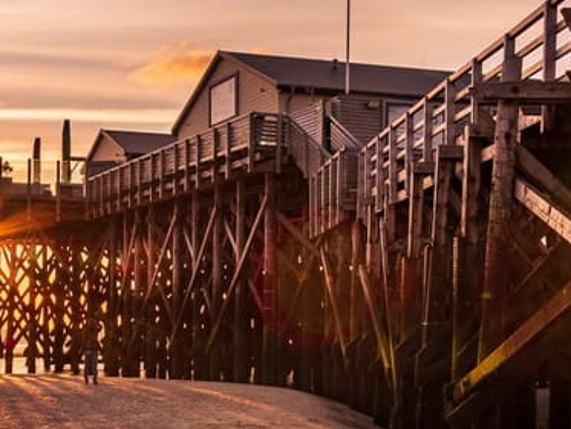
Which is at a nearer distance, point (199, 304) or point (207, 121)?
point (199, 304)

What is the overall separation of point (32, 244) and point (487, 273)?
3197 cm

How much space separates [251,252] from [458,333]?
1377cm

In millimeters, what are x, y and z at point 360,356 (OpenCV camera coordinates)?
(1098, 2088, 19307)

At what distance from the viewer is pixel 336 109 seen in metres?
30.5

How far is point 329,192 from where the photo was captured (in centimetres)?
2283

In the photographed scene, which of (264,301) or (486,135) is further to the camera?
(264,301)

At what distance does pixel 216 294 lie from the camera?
1094 inches

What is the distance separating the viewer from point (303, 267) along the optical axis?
2513 cm

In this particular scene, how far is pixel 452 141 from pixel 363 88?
22926 millimetres

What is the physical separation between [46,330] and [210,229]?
1480 centimetres

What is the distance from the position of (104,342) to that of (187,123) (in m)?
9.60

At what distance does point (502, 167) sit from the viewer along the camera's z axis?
13.0m

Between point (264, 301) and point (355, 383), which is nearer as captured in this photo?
point (355, 383)

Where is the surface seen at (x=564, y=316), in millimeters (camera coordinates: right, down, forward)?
(2148, 786, 10223)

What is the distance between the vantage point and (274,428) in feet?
49.1

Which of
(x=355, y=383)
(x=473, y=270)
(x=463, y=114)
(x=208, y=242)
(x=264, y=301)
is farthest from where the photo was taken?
(x=208, y=242)

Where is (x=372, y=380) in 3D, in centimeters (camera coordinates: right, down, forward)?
(129, 247, 1953)

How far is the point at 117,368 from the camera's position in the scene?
36.4 meters

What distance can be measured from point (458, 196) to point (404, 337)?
190 cm

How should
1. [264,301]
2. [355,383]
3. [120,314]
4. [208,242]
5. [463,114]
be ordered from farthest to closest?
1. [120,314]
2. [208,242]
3. [264,301]
4. [355,383]
5. [463,114]

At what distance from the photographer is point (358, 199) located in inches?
818

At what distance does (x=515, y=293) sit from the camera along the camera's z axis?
1280 cm
